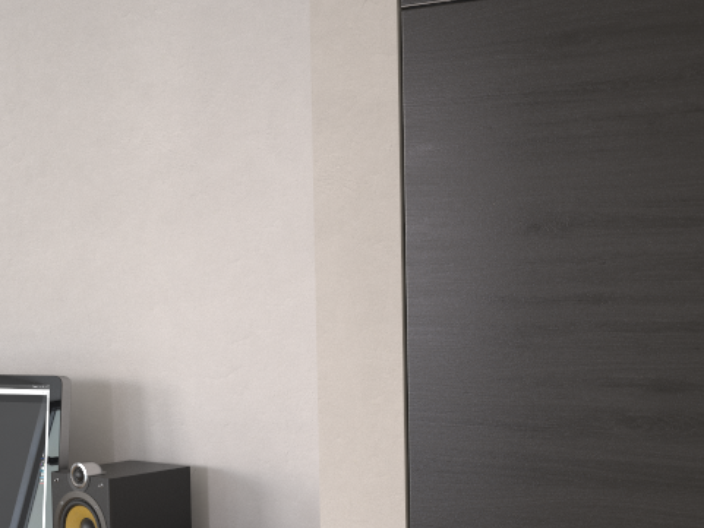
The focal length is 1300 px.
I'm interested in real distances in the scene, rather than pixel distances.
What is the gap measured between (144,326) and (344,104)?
3.41 feet

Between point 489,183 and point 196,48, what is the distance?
3.62 ft

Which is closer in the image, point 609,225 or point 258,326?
point 609,225

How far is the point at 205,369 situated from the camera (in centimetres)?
291

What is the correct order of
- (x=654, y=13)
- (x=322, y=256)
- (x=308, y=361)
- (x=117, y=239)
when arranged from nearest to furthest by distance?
(x=654, y=13)
(x=322, y=256)
(x=308, y=361)
(x=117, y=239)

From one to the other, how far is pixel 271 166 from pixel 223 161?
12 centimetres

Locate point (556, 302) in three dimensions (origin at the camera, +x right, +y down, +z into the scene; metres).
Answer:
(0.31, 0.06, 2.00)

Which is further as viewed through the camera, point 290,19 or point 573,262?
point 290,19

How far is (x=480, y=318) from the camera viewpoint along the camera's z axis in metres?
2.05

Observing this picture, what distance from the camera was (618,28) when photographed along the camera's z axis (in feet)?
6.49

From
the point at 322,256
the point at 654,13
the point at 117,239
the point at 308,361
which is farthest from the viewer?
the point at 117,239

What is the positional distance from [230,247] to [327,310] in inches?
31.1

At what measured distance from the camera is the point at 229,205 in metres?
2.89

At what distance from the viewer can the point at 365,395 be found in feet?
6.95

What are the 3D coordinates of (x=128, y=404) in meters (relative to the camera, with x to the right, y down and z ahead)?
(-0.52, 0.33, 2.99)

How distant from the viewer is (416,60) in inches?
82.5

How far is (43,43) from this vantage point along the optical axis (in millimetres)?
3091

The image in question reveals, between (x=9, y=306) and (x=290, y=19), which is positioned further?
(x=9, y=306)

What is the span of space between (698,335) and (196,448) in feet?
4.40

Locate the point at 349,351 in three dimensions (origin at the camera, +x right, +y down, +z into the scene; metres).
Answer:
(-0.01, 0.14, 2.13)

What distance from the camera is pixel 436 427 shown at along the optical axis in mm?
2073

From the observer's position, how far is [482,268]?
205cm

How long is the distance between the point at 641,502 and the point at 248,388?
1132 millimetres
